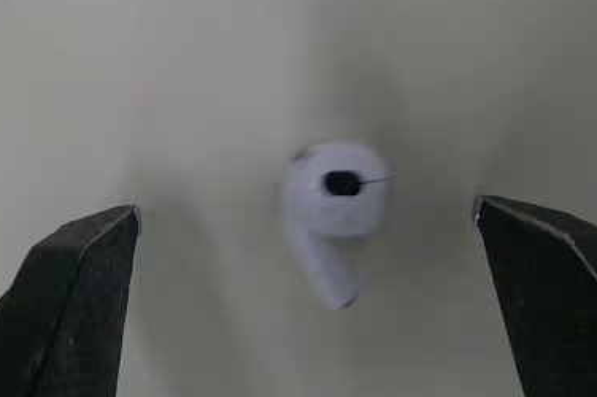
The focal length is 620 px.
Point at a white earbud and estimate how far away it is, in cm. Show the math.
Position in the image: (337, 180)
Edge pixels: (283, 208), (369, 233)
Apparent size = √((369 − 283)² + (233 − 208)²) = 90 px
True size ≈ 1.4 cm
Depth = focal length × true size / apparent size = 620 × 1.4 / 90 = 9.6 cm
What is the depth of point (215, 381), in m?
0.12
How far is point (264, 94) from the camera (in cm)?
9.9
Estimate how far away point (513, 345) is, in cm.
9.0
